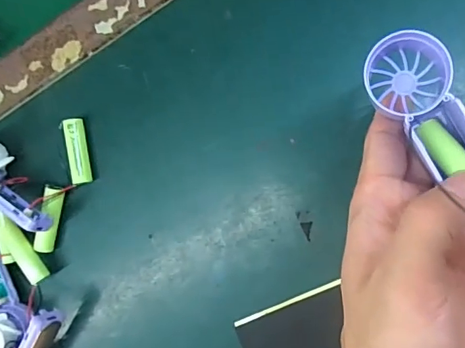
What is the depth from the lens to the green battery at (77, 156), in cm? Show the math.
Edges: (72, 118), (83, 185)
Actual size across the line of sight ≈ 5.3 cm
Size in pixels = √((83 − 72)² + (185 − 118)²) = 68 px
Focal length ≈ 460 px
Depth = focal length × actual size ÷ size in pixels = 460 × 5.3 ÷ 68 = 35.9 cm
